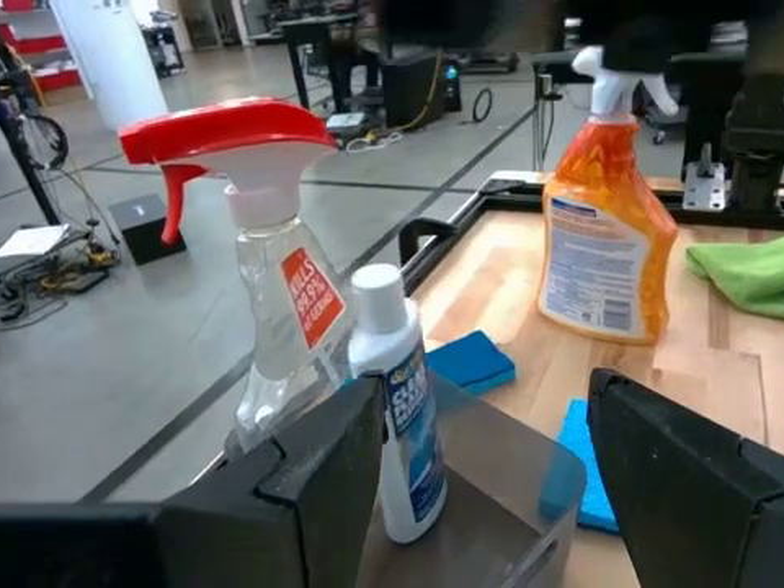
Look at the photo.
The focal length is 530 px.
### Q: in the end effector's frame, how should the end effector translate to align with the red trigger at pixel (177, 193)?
In the wrist camera view, aligning the jaws with the red trigger at pixel (177, 193) takes a move of 13.5 cm to the left and 1.7 cm up.

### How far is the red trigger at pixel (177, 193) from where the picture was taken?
The estimated depth of the red trigger at pixel (177, 193) from the camera is 24.9 cm.

